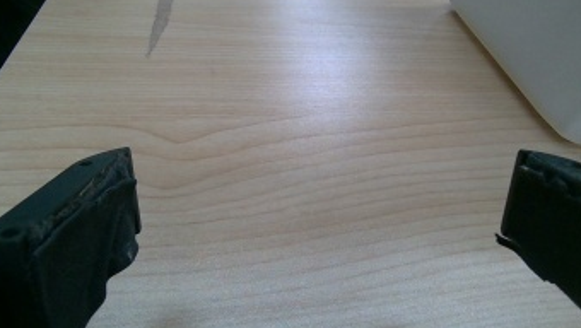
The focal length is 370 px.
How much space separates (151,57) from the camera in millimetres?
196

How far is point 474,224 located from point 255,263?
0.284 ft

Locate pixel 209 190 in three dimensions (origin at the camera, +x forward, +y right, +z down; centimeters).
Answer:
(14.3, -3.1, 1.0)

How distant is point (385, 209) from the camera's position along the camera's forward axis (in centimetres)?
14.6

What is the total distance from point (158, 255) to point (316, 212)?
0.059 metres

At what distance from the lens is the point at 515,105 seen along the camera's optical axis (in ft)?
0.667

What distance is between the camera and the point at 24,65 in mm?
181

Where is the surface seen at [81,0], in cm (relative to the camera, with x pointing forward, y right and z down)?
(22.9, -13.4, -10.5)

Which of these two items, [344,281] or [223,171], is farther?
[223,171]

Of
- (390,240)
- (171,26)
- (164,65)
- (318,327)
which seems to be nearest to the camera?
(318,327)

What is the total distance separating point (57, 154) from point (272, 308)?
10.6 cm

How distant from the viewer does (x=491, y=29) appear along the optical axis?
0.228 m

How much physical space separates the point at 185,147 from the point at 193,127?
1.3cm

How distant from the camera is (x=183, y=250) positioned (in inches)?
4.93

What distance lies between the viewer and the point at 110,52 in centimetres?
19.6

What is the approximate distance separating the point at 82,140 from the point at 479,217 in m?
0.165

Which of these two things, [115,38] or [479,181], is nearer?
[479,181]

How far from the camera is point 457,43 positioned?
0.794ft

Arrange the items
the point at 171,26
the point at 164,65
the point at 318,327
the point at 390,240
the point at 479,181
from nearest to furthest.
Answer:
the point at 318,327 → the point at 390,240 → the point at 479,181 → the point at 164,65 → the point at 171,26

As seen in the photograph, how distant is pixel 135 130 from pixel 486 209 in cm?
15.1

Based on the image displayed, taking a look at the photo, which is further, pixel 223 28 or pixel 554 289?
pixel 223 28

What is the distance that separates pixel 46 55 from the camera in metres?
0.188

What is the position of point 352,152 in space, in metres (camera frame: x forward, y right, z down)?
(0.165, 0.028, -0.005)
